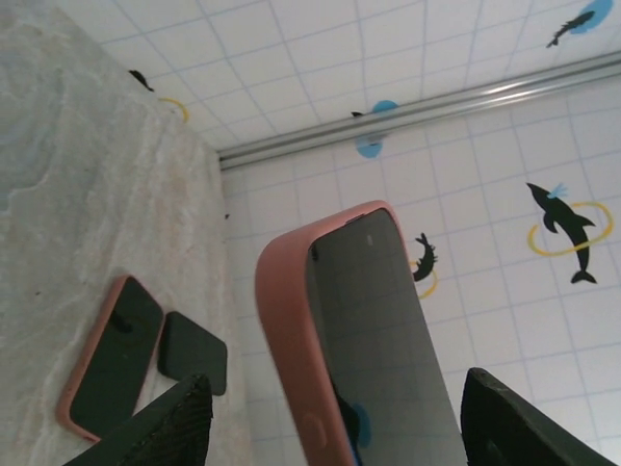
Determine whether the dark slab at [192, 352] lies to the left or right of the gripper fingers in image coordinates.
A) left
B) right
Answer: A) left
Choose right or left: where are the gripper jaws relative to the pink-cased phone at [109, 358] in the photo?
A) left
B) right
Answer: B) right
